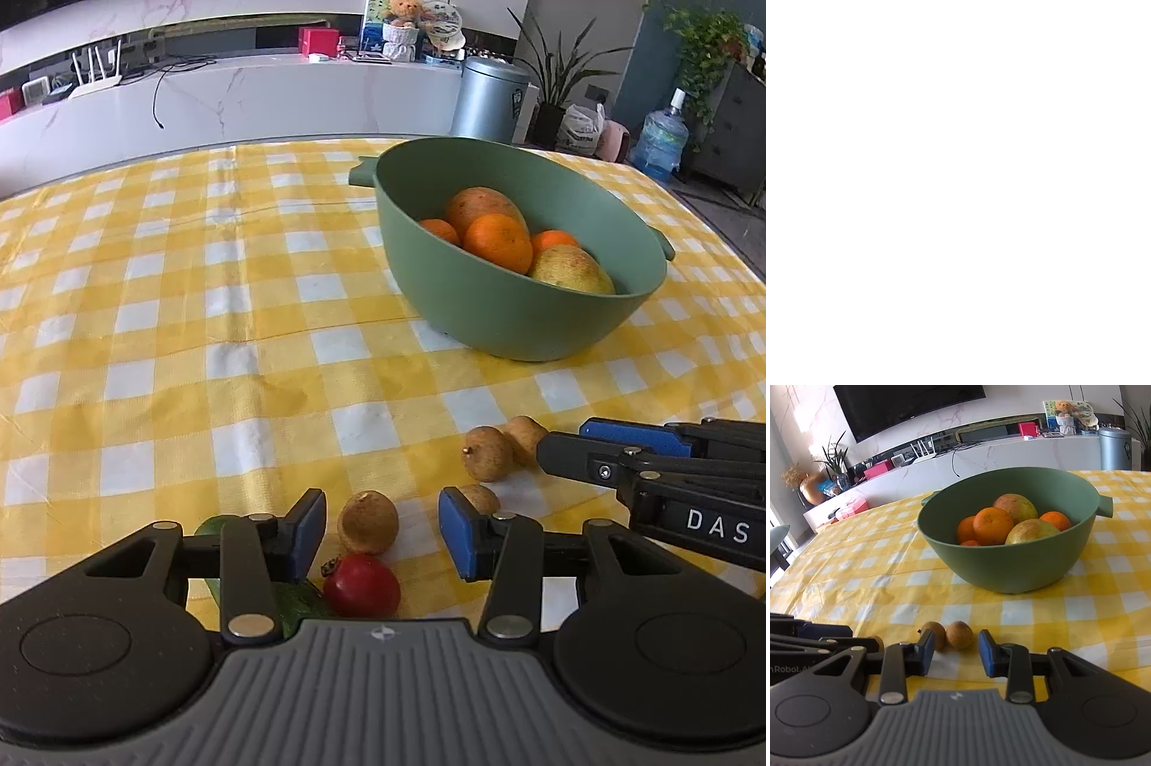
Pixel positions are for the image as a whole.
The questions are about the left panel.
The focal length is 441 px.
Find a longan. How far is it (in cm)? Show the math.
Position in the image: (367, 522)
Edges: (339, 518), (399, 526)
Apparent size = √((399 - 339)² + (526 - 518)²) = 61 px
Real size ≈ 2.5 cm
Depth = focal length × real size / apparent size = 441 × 2.5 / 61 = 18.1 cm
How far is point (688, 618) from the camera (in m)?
0.05
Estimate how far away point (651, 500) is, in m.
0.11
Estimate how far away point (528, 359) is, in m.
0.25
